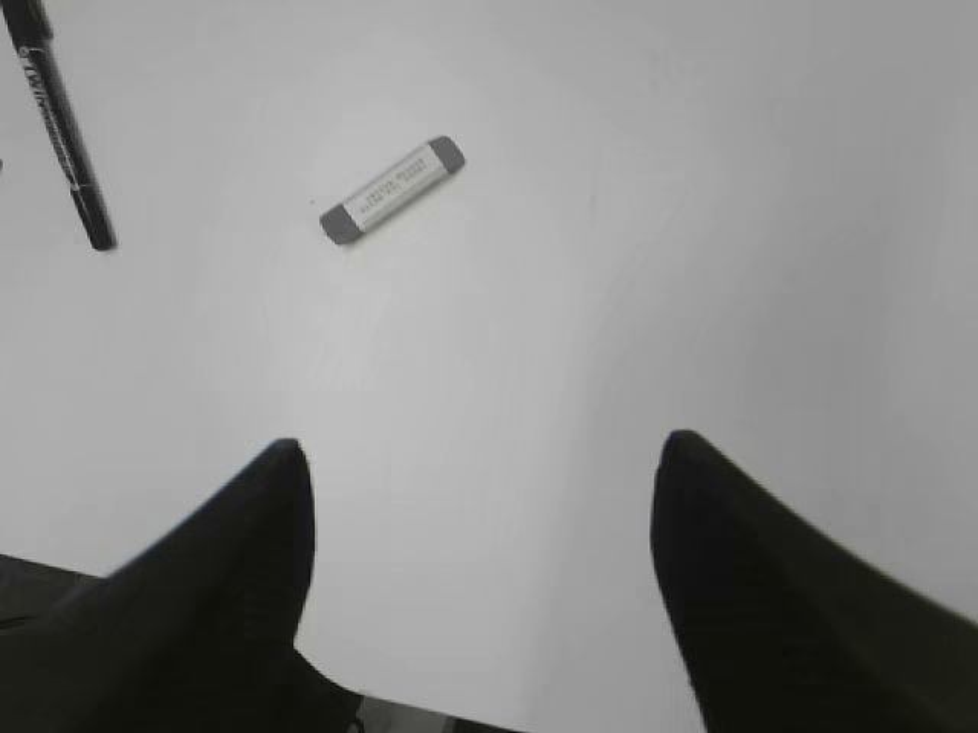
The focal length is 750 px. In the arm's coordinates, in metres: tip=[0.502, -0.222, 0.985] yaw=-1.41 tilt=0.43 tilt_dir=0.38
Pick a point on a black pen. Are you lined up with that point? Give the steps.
Black pen: pixel (28, 26)
Going straight down, the gripper lands at: (523, 395)
Gap right in the picture ~ -0.209 m
Gap up in the picture ~ 0.159 m
Picture right, in the arm's axes = (cos(yaw), sin(yaw)) = (cos(-1.41), sin(-1.41)) = (0.160, -0.987)
Picture up, in the arm's axes = (-sin(yaw), cos(yaw)) = (0.987, 0.160)
Move = gap right * picture right + gap up * picture up = -0.209 * (0.160, -0.987) + 0.159 * (0.987, 0.160) = (0.123, 0.232) m
New position = tip + move = (0.502, -0.222) + (0.123, 0.232) = (0.625, 0.010) m
Length of the move = sqrt(0.123**2 + 0.232**2) = 0.263 m
Lined up (within 0.02 m)? 0.263 >= 0.02, so no
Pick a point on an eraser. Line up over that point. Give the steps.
Eraser: pixel (419, 171)
Going straight down, the gripper lands at: (523, 395)
Gap right in the picture ~ -0.042 m
Gap up in the picture ~ 0.094 m
Picture right, in the arm's axes = (cos(yaw), sin(yaw)) = (cos(-1.41), sin(-1.41)) = (0.160, -0.987)
Picture up, in the arm's axes = (-sin(yaw), cos(yaw)) = (0.987, 0.160)
Move = gap right * picture right + gap up * picture up = -0.042 * (0.160, -0.987) + 0.094 * (0.987, 0.160) = (0.086, 0.056) m
New position = tip + move = (0.502, -0.222) + (0.086, 0.056) = (0.588, -0.166) m
Length of the move = sqrt(0.086**2 + 0.056**2) = 0.103 m
Lined up already (within 0.02 m)? 0.103 >= 0.02, so no
